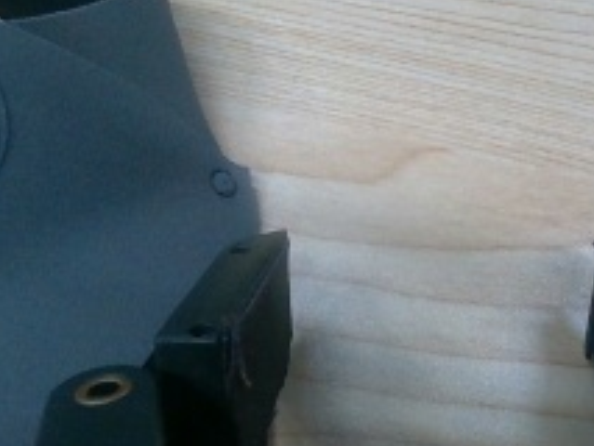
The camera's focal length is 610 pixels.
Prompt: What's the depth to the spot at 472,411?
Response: 0.102 m

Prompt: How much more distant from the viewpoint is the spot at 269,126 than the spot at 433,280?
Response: 0.026 m

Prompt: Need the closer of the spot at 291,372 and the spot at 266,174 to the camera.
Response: The spot at 291,372

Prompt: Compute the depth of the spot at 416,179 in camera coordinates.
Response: 0.130 m

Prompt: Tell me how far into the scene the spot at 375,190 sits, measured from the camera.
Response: 0.130 m

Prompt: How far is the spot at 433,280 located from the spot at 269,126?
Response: 0.053 m

